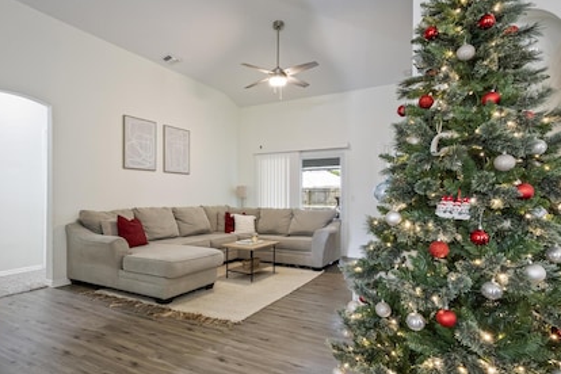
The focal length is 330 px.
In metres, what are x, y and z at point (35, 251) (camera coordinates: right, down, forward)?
(-3.82, 1.00, 4.65)

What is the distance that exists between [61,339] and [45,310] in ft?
2.65

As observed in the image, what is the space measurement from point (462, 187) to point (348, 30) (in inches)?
164

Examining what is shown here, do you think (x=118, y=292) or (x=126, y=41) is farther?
(x=126, y=41)

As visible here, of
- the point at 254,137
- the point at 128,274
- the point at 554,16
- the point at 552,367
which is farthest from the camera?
the point at 254,137

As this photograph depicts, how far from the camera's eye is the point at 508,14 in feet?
4.61

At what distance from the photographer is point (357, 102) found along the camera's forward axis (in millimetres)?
6395

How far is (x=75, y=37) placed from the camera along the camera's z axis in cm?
405

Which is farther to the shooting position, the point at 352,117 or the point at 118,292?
the point at 352,117

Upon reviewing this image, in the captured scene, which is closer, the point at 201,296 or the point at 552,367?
the point at 552,367

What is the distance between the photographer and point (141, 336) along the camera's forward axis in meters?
2.44

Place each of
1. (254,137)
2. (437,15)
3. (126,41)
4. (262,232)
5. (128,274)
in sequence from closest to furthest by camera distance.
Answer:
(437,15)
(128,274)
(126,41)
(262,232)
(254,137)

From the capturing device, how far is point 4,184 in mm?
4336

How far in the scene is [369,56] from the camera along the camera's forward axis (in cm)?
539

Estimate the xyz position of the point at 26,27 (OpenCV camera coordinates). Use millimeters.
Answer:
(-2924, -1820, 3516)

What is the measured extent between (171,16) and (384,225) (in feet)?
13.8

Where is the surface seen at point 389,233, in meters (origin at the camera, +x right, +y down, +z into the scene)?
(0.47, 0.21, 1.51)

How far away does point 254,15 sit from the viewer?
4.62 m

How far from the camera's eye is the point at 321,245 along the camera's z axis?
16.5 ft

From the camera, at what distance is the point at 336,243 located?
5.54m

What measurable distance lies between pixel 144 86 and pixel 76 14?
1.34m

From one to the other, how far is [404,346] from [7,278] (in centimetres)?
498

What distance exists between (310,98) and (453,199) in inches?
227
